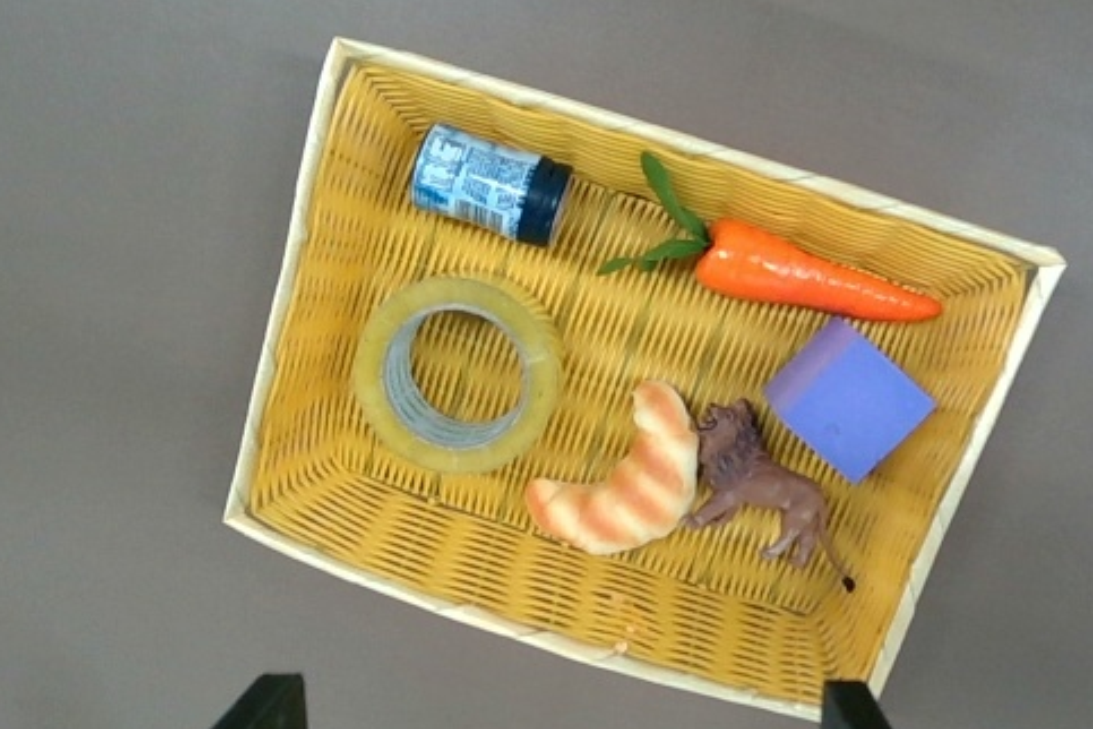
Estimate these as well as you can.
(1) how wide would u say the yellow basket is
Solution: About 38 centimeters, judging by the image.
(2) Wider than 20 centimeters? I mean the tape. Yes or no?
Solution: no
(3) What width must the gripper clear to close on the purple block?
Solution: About 7 centimeters, judging by the image.
